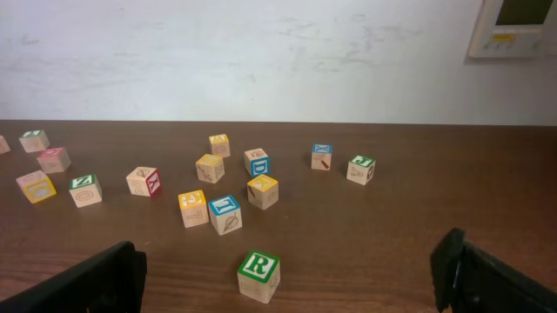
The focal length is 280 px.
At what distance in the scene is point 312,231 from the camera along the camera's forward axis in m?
0.338

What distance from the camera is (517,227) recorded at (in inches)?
13.41

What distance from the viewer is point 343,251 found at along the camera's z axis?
311mm

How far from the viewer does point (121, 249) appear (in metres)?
0.082

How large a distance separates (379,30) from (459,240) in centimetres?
53.2

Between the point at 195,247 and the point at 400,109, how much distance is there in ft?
1.641

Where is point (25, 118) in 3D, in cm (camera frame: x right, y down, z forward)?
(-59.6, -8.8, 66.5)

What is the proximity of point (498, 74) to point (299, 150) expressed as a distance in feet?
1.403

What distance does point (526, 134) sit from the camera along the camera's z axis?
1.854ft

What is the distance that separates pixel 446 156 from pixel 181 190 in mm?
448

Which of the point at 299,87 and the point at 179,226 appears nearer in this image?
the point at 179,226

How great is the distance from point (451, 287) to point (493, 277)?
1.8 centimetres

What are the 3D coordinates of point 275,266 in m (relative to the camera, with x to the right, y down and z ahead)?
(-0.001, 0.102, 0.259)

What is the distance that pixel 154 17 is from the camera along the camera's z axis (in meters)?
0.539

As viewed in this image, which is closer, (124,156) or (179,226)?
(179,226)

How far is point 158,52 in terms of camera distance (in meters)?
0.571

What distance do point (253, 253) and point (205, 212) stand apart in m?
0.101

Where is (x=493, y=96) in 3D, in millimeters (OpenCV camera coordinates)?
(448, -123, 577)

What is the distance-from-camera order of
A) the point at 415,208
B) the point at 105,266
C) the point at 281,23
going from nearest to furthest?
the point at 105,266 → the point at 415,208 → the point at 281,23

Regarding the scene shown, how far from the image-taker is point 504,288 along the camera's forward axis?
0.065m

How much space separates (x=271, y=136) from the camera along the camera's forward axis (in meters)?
0.568

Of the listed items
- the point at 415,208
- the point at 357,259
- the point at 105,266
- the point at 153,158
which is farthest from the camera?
the point at 153,158

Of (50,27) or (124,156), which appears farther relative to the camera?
(50,27)
